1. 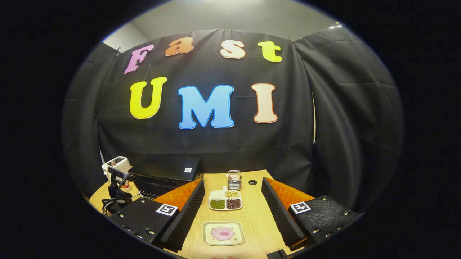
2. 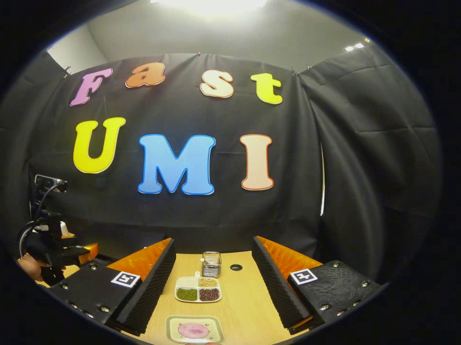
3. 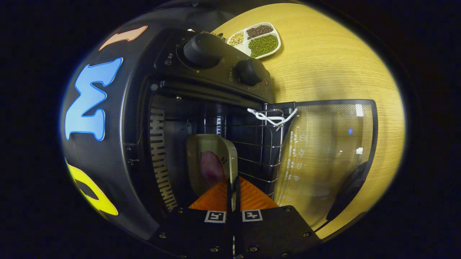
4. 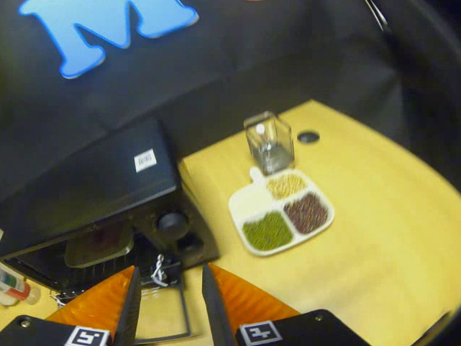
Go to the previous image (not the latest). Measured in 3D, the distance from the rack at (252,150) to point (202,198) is 10 centimeters.
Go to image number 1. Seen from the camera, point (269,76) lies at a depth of 66 centimeters.
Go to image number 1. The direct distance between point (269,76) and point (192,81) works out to 50 centimeters.
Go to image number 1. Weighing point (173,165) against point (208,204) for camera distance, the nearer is point (208,204).
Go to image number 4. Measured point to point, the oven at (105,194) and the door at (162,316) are 24 centimeters apart.
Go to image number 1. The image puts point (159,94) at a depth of 61 centimeters.
